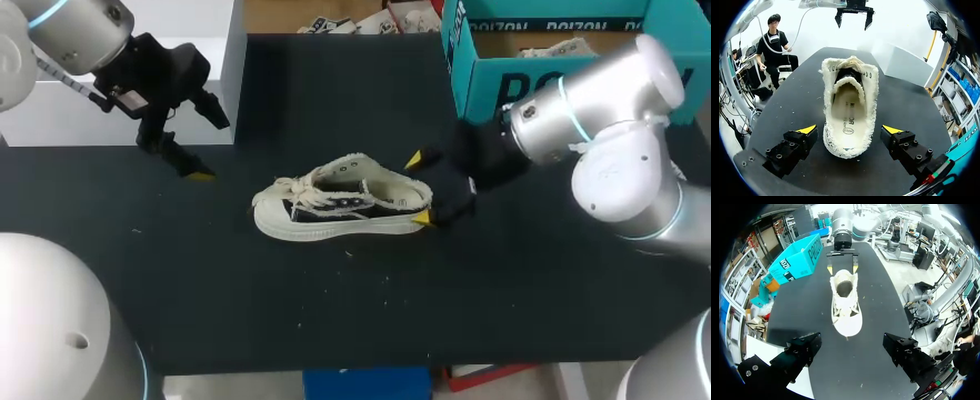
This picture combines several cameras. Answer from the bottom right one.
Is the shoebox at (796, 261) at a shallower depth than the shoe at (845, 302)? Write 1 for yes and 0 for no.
0
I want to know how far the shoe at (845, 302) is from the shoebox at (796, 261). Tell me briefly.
It comes to 351 millimetres.
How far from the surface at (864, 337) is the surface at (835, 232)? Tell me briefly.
Roughly 446 millimetres.
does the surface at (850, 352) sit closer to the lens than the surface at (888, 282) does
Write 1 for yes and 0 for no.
1
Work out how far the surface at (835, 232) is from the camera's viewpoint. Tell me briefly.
The depth is 281 millimetres.
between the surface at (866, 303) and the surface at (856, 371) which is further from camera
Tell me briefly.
The surface at (866, 303) is the more distant one.
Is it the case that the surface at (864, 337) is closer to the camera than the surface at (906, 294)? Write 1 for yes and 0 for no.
1
